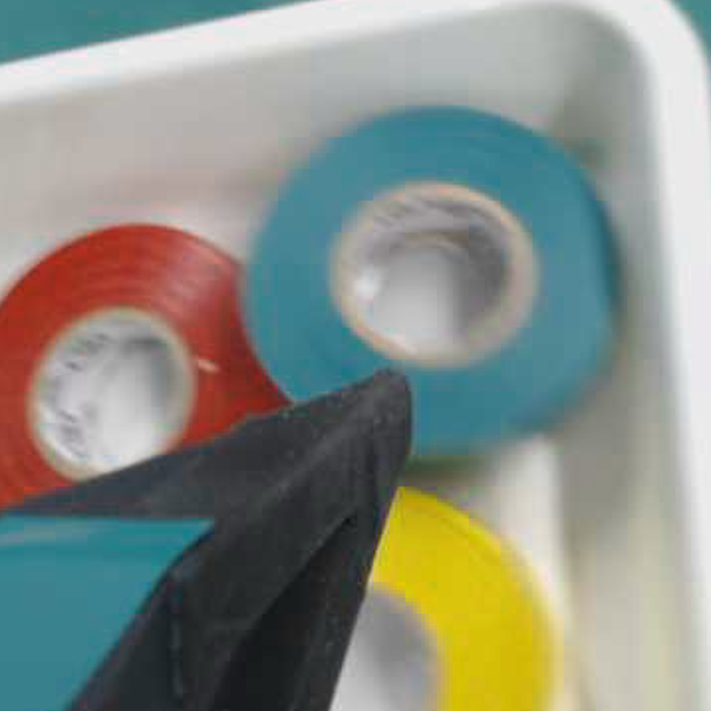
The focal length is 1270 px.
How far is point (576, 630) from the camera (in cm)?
24.8
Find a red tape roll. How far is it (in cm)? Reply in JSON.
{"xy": [147, 288], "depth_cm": 25.9}
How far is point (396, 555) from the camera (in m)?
0.234
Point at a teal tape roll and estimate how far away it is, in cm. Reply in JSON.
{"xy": [437, 249], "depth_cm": 25.2}
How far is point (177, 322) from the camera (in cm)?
25.6
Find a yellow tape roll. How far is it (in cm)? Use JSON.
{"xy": [441, 567], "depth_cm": 23.1}
